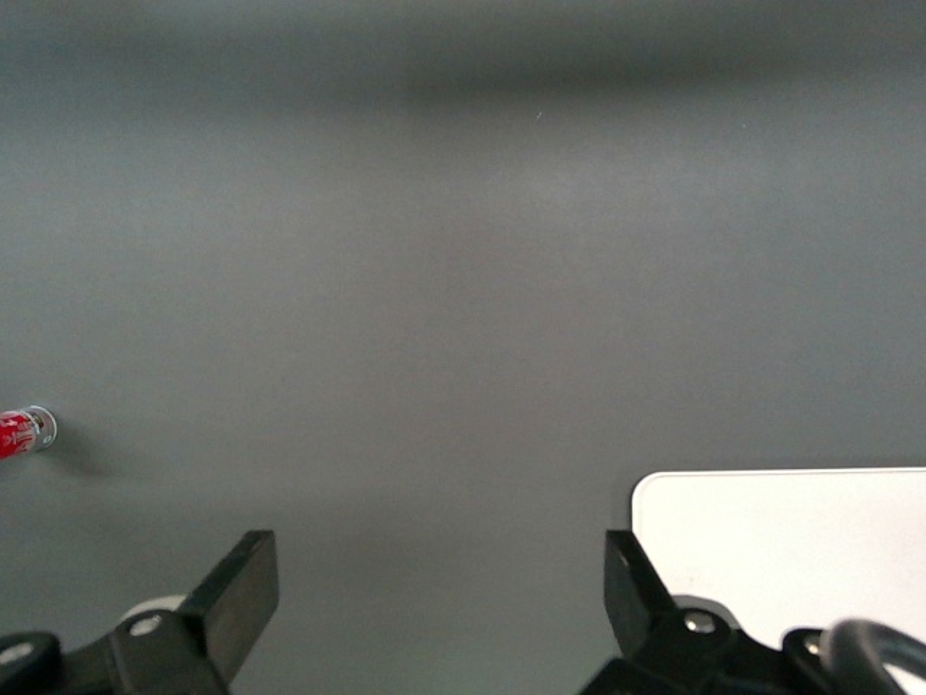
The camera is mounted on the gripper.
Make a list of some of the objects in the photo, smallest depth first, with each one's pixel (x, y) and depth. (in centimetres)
white rectangular board: [784, 550], 62.0 cm
red soda can: [32, 429], 62.8 cm

